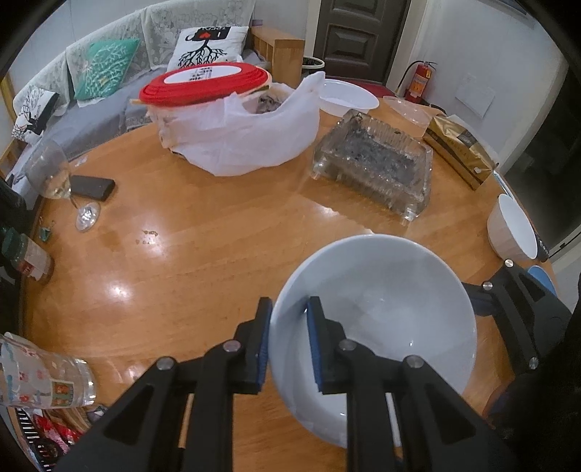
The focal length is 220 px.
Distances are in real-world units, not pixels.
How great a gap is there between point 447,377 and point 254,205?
242 mm

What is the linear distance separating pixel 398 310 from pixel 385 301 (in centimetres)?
1.3

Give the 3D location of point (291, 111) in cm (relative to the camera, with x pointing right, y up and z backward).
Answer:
(0.2, 13.9, -20.0)

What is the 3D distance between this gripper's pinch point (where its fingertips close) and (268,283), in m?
0.077

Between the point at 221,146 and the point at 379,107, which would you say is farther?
the point at 379,107

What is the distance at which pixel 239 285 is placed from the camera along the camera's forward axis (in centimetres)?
20.2

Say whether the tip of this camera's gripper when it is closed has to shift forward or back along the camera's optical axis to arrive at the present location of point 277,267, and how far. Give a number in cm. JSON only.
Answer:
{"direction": "forward", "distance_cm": 8.3}

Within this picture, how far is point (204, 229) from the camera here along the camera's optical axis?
0.745 feet

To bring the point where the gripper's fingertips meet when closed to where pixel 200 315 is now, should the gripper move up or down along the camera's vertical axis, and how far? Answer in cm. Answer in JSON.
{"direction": "down", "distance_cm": 2.9}

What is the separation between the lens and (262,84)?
0.707 ft

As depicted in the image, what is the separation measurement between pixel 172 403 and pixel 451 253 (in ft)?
1.044

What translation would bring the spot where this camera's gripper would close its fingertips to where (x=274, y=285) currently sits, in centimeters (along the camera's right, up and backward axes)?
(-1.4, -0.3, -7.4)

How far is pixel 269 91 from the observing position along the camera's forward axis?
0.250 metres

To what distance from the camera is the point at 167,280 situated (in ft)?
0.645

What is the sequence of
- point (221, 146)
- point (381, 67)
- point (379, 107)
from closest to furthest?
1. point (221, 146)
2. point (379, 107)
3. point (381, 67)

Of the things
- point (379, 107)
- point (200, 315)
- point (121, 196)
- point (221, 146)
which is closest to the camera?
point (200, 315)

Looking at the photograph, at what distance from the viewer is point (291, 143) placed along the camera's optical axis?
22.8cm

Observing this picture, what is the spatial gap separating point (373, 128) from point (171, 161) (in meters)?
0.313

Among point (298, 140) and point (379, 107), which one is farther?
point (379, 107)

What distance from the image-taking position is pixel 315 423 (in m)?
0.081

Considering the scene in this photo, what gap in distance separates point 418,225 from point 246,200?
219mm

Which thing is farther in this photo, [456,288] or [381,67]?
[381,67]

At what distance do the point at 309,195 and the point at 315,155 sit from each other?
4.9 cm

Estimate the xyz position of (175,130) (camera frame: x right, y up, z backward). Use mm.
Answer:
(-128, 129, -200)

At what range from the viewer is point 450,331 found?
10.9cm

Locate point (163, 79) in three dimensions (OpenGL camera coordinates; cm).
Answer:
(-16.0, 21.2, -18.9)

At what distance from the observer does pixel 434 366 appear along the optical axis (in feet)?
0.355
